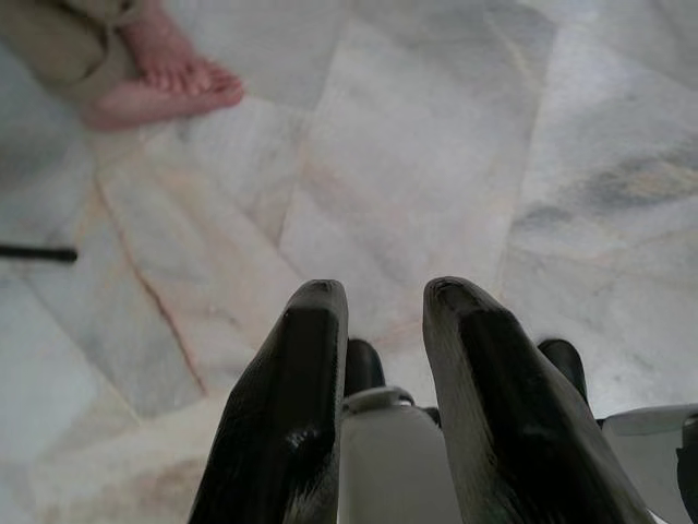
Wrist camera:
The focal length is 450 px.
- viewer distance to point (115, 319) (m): 0.664
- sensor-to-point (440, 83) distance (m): 0.675
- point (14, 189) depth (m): 0.716
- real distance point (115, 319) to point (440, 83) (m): 0.607
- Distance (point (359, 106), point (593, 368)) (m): 0.513
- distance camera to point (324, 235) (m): 0.661
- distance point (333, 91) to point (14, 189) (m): 0.539
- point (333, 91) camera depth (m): 0.680
